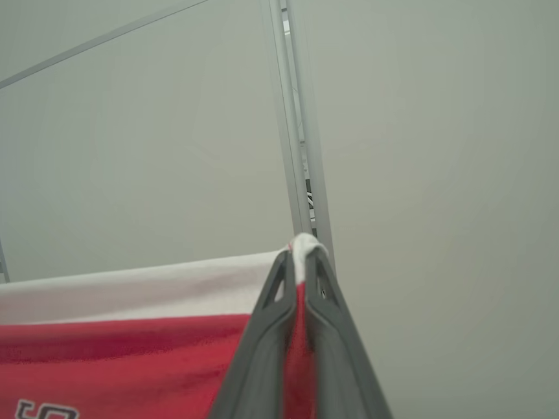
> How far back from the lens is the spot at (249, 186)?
about 0.654 metres
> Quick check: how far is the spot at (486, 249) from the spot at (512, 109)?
about 0.231 metres
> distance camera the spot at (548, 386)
about 0.484 metres
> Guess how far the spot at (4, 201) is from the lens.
about 0.848 metres
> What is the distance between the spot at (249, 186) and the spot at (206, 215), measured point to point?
about 0.120 metres
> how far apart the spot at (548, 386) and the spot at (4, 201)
about 1.263 metres
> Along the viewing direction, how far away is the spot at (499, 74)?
about 0.503 metres
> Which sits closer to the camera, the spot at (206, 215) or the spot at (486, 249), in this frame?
the spot at (486, 249)
